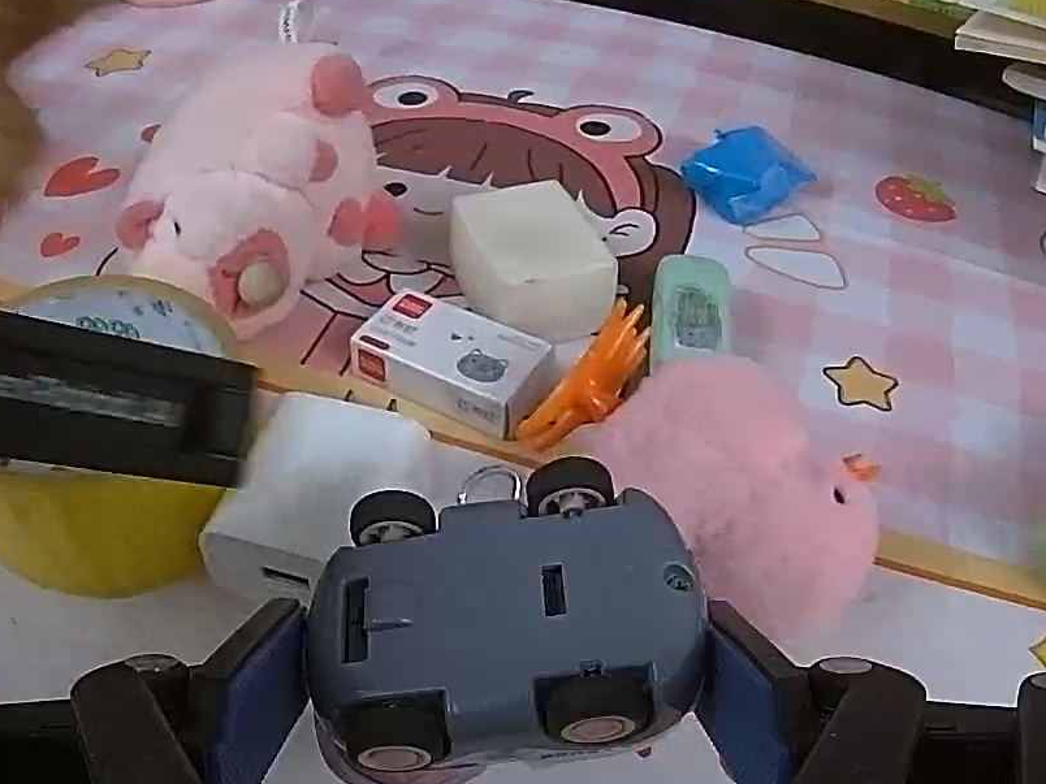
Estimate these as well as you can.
Which direction, left or right in the image, do you nudge the grey toy car to move it farther from the pink plush pig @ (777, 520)?

left

Suppose you trimmed away the right half of the picture. Would most of the pink plush pig remain?

no

In 'the pink plush pig is ___ the camera than the grey toy car', which phrase, closer to or farther from, would make the sentence wrong?

closer to

